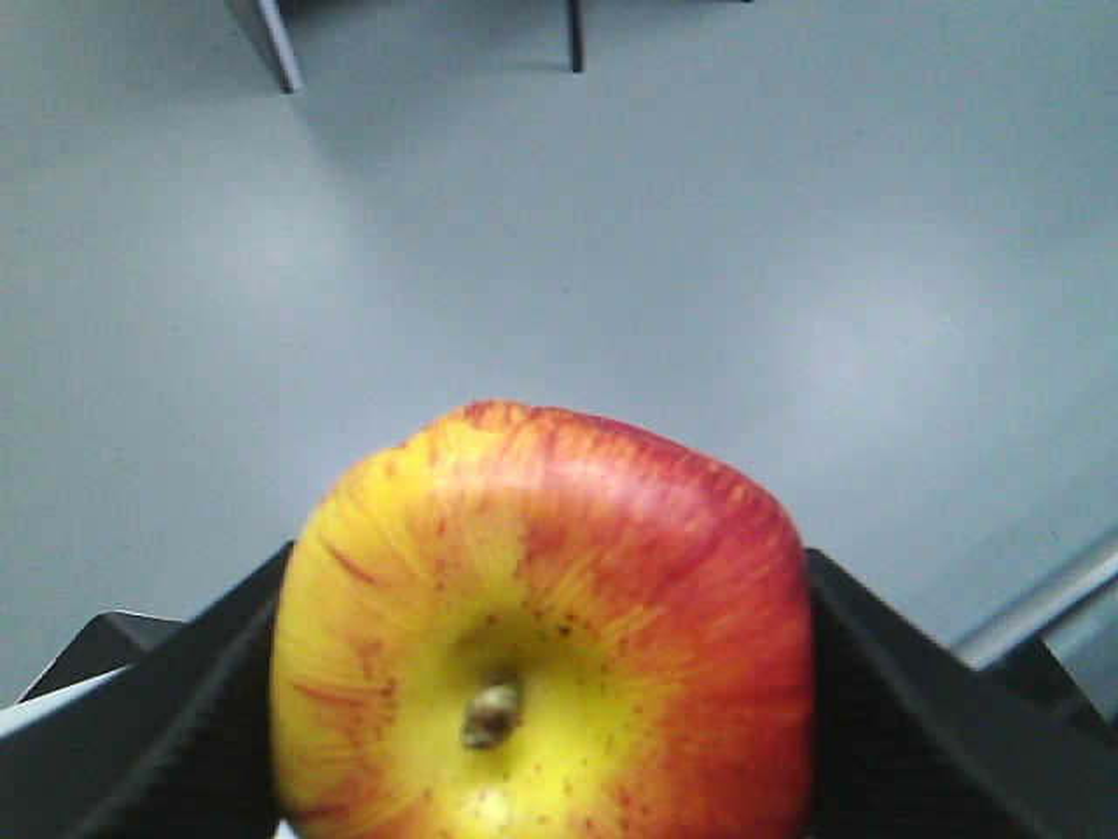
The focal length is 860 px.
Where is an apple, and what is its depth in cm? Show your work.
Location: (545, 612)
Edges: (276, 620), (809, 620)
Size in pixels = 809 - 276 = 533 px
Real size ~ 6.2 cm
Depth = focal length * real size / size in pixels = 860 * 6.2 / 533 = 10.0 cm
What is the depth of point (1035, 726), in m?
0.081
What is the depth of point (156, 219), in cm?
132.9
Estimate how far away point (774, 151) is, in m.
1.426
